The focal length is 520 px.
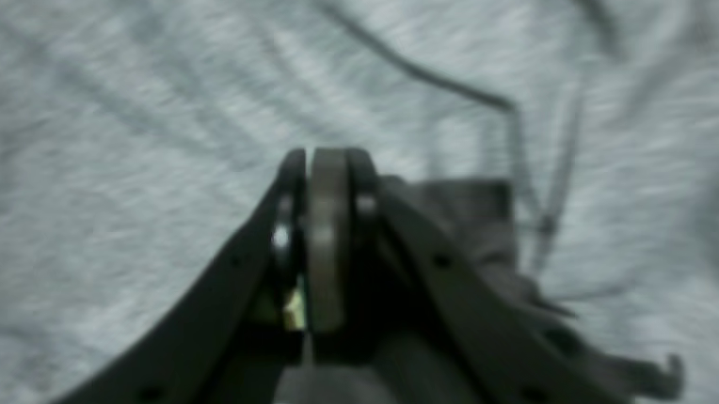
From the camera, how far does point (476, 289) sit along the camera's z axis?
80 mm

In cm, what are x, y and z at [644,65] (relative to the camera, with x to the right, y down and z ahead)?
(9.5, -4.6, 17.8)

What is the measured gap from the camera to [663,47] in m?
0.18

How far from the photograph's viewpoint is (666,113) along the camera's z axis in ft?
0.59

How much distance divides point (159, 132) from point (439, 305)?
173 mm

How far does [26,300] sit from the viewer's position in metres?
0.23

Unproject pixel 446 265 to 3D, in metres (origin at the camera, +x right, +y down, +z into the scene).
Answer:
(0.015, 0.011, 0.088)

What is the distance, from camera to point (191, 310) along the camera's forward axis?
7.3 cm

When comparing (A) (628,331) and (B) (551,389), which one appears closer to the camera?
(B) (551,389)

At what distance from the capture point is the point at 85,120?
0.22 m

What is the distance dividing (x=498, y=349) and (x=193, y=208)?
0.574ft

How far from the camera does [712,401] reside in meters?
0.19

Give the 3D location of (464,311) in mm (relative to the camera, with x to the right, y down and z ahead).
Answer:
(15, 16, 74)

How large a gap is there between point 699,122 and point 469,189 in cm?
7.9

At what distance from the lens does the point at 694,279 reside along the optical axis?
18.9 cm

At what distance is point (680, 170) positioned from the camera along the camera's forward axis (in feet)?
0.60

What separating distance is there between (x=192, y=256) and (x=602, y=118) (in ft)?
0.56

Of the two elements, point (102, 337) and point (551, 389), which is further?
point (102, 337)

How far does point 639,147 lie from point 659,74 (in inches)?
0.97

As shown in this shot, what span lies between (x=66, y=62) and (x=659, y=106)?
0.755 feet
